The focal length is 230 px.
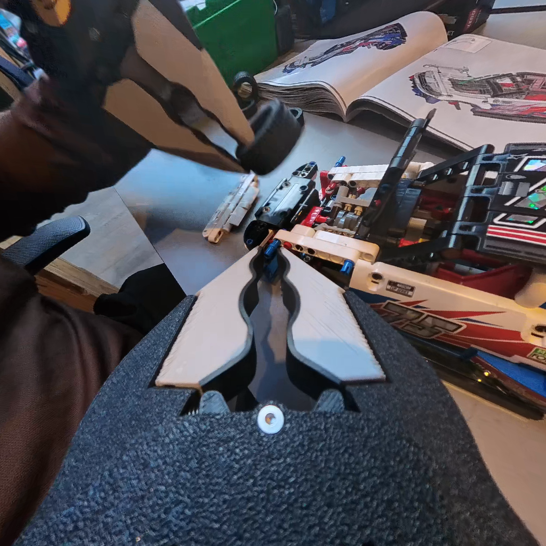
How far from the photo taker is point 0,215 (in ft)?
0.882

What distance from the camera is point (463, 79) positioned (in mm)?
255

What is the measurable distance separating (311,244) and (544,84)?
12.13 inches

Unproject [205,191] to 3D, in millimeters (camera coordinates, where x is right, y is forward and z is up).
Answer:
(-87, 292, 104)

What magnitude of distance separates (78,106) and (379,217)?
204 millimetres

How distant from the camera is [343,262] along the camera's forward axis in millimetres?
131

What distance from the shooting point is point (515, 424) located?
11.2 cm

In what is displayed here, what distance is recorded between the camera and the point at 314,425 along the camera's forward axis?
0.166 feet

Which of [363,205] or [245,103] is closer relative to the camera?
[363,205]

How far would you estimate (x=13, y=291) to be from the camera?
203 millimetres

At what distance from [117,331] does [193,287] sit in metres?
0.119

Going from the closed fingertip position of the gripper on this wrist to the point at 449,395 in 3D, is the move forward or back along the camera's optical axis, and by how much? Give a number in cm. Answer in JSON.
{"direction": "back", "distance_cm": 9.1}

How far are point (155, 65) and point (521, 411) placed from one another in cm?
27.0

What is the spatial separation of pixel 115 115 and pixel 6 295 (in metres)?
0.178

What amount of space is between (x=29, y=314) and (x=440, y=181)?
334 millimetres

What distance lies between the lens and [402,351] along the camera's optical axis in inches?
2.85

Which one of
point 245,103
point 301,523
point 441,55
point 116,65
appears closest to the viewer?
point 301,523

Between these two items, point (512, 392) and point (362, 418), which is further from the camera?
point (512, 392)

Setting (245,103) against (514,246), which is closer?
(514,246)

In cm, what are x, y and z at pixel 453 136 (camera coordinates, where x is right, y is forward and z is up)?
(16.3, 20.6, 12.3)

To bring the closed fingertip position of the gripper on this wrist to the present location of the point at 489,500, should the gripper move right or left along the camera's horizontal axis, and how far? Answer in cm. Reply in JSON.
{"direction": "right", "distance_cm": 4.2}

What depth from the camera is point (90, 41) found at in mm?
135

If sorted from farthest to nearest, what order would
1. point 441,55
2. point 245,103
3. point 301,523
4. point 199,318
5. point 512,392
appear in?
point 245,103 > point 441,55 > point 512,392 > point 199,318 > point 301,523

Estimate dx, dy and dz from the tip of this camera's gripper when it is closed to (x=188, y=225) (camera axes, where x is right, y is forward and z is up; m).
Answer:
(-0.098, 0.112, 0.041)

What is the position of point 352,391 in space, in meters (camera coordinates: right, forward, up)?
(0.021, 0.062, -0.032)

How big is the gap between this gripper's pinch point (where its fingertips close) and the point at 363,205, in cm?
7.2

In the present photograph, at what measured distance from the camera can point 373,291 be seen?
0.121 meters
